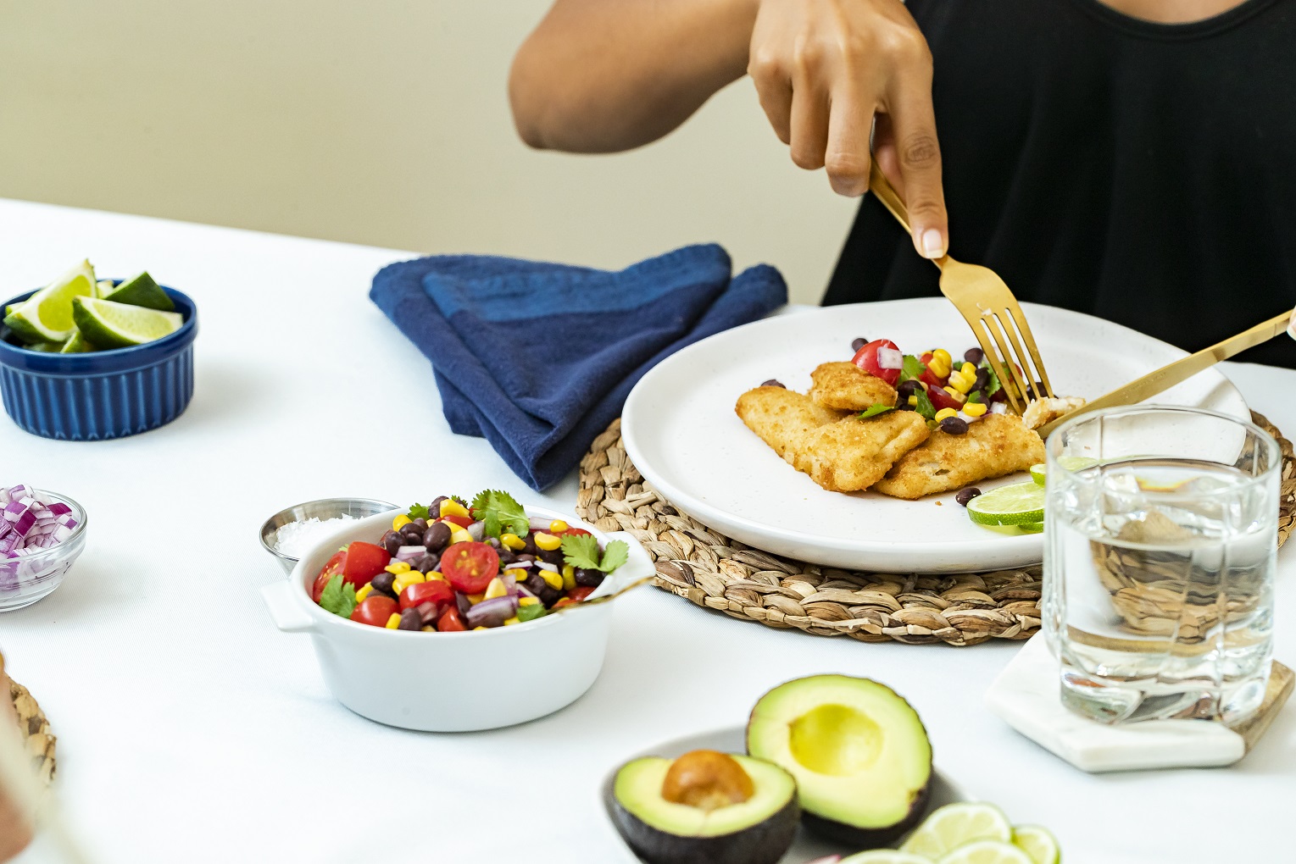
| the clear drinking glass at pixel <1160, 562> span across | 0.073 metres |
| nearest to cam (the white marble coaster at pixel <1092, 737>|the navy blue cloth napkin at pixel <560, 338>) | the white marble coaster |
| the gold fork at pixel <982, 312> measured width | 0.023 metres |
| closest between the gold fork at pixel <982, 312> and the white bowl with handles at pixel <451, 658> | the white bowl with handles |
